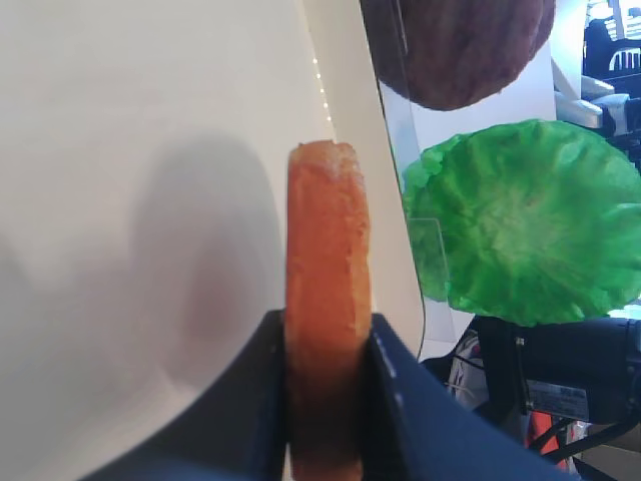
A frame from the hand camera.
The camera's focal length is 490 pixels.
[INFO] farther item, the spot at pixel [443, 389] vs the spot at pixel [79, 454]: The spot at pixel [79, 454].
[INFO] sensor-to-spot at pixel [379, 194] distance: 244 mm.
[INFO] depth to the spot at pixel [471, 136]: 257 mm.
[INFO] measured distance the spot at pixel [74, 165] to the spot at pixel [443, 389]: 116 mm.
[INFO] closer: the spot at pixel [74, 165] or the spot at pixel [395, 409]: The spot at pixel [395, 409].
[INFO] viewer distance to the spot at pixel [356, 20]: 212 mm.
